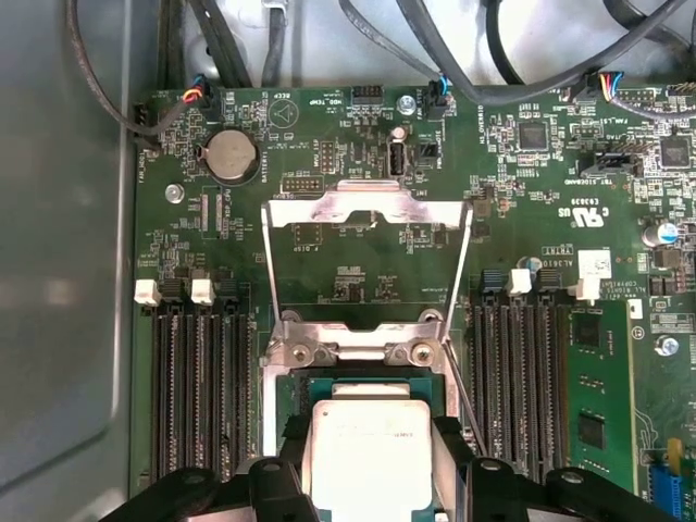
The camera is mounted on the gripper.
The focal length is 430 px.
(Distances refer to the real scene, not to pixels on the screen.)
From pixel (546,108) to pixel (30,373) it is 204 millimeters.
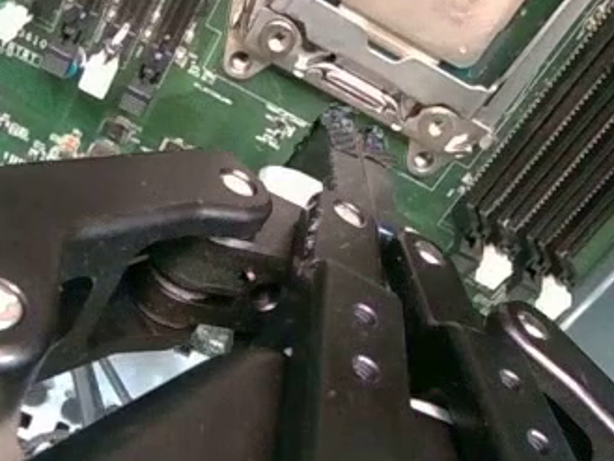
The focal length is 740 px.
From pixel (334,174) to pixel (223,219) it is 41 millimeters.
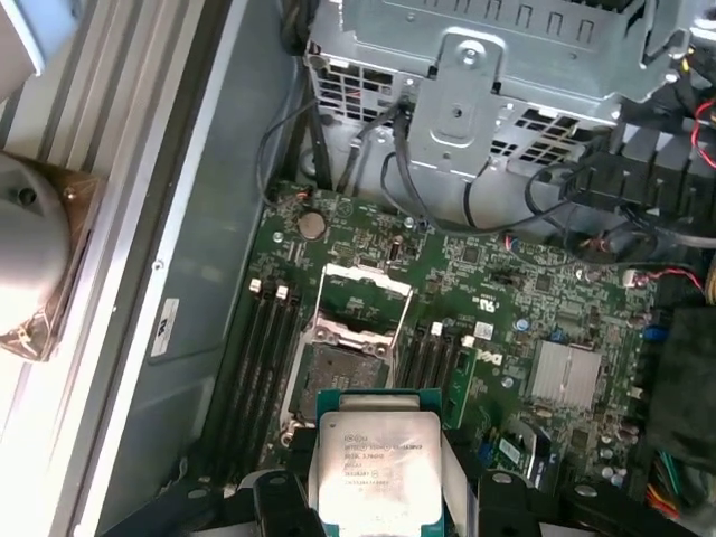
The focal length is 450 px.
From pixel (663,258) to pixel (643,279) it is 22 millimeters.
